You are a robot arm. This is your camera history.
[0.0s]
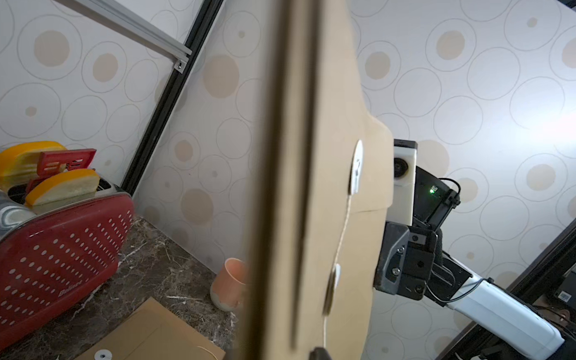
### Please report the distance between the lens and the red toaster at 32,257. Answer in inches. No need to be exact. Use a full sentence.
From the viewpoint of this photo, the red toaster at 32,257 is 12 inches away.

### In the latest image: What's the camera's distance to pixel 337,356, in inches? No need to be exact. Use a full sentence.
The z-distance from the camera to pixel 337,356 is 5 inches.

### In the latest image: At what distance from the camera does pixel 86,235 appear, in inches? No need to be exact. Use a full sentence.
As far as I can tell, pixel 86,235 is 15 inches from the camera.

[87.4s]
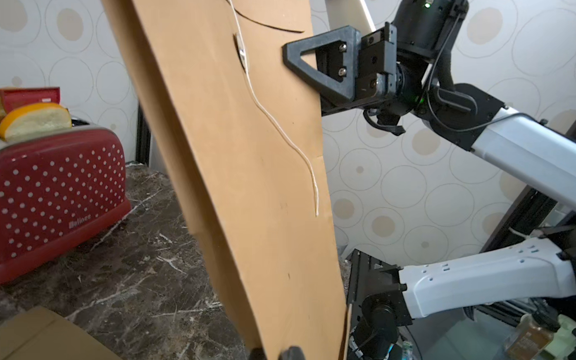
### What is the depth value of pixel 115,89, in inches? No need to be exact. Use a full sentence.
Pixel 115,89 sits 30 inches from the camera.

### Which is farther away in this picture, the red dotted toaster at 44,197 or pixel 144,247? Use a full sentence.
Between pixel 144,247 and the red dotted toaster at 44,197, the one that lies farther from the camera is pixel 144,247.

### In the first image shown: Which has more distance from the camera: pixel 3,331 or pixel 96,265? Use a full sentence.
Comparing how far pixel 96,265 and pixel 3,331 are from the camera, the farther is pixel 96,265.

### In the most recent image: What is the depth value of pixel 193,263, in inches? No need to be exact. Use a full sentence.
As far as I can tell, pixel 193,263 is 21 inches from the camera.

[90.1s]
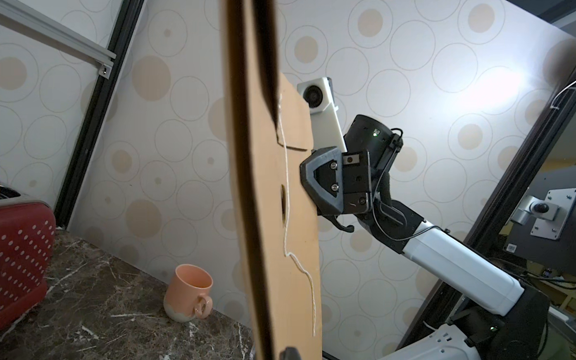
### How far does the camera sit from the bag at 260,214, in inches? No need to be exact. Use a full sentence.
From where the picture was taken, the bag at 260,214 is about 3 inches away.

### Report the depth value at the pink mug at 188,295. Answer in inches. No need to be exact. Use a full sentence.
Seen from the camera, the pink mug at 188,295 lies at a depth of 23 inches.

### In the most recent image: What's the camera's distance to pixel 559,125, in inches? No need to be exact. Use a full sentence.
Pixel 559,125 sits 27 inches from the camera.

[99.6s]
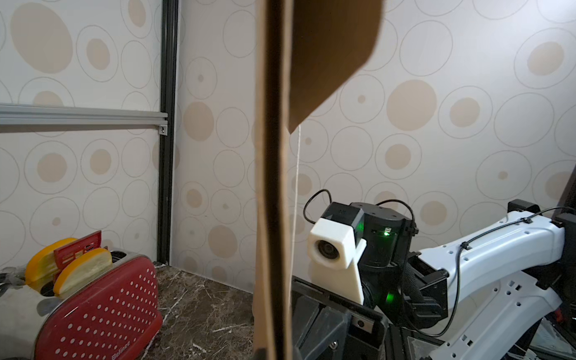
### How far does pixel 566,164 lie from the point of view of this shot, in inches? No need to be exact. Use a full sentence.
The picture puts pixel 566,164 at a depth of 24 inches.

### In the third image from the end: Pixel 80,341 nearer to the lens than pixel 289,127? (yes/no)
no

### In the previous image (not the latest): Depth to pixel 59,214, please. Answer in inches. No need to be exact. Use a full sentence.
The range from the camera to pixel 59,214 is 29 inches.

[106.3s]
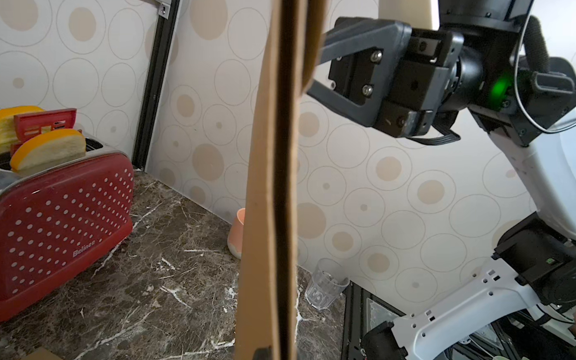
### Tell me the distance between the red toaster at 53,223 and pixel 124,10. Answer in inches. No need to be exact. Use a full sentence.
The red toaster at 53,223 and pixel 124,10 sit about 19 inches from each other.

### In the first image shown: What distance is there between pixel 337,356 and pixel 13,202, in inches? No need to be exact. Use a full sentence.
The Euclidean distance from pixel 337,356 to pixel 13,202 measures 16 inches.

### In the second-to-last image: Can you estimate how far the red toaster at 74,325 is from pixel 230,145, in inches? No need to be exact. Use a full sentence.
The distance of pixel 230,145 from the red toaster at 74,325 is about 21 inches.

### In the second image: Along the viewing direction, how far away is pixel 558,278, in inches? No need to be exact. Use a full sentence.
The range from the camera to pixel 558,278 is 14 inches.

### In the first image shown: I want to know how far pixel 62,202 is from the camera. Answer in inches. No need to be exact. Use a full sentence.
The distance between the lens and pixel 62,202 is 14 inches.

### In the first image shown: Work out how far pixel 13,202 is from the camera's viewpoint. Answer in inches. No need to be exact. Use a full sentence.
The distance between the lens and pixel 13,202 is 12 inches.

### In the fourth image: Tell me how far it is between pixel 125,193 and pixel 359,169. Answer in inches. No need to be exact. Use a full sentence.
The segment joining pixel 125,193 and pixel 359,169 has a length of 25 inches.

